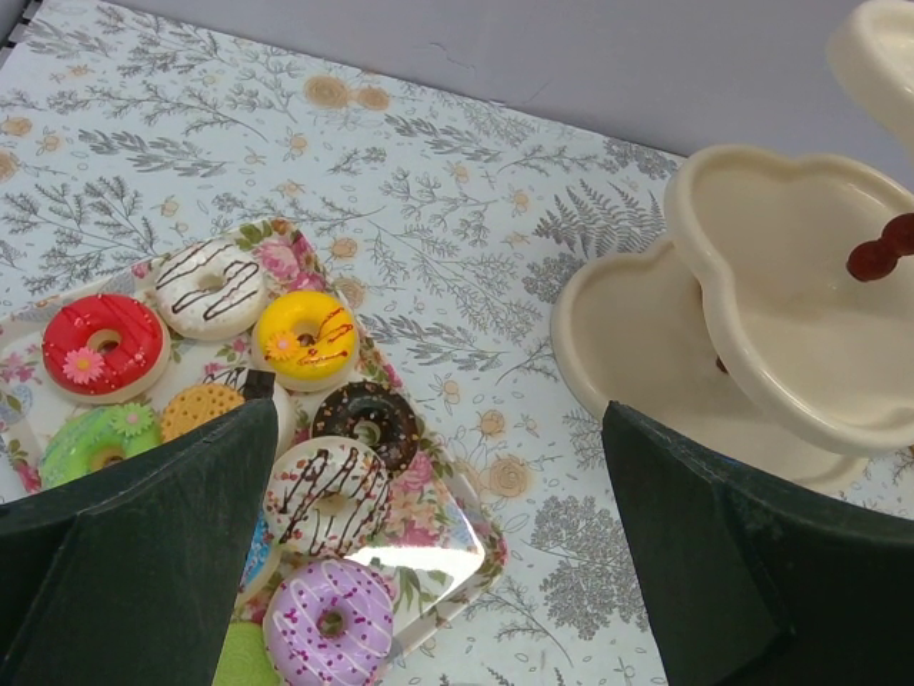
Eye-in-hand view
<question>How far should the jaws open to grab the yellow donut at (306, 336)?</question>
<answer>It measures about 65 millimetres.</answer>
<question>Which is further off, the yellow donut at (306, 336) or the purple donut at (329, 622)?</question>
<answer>The yellow donut is more distant.</answer>
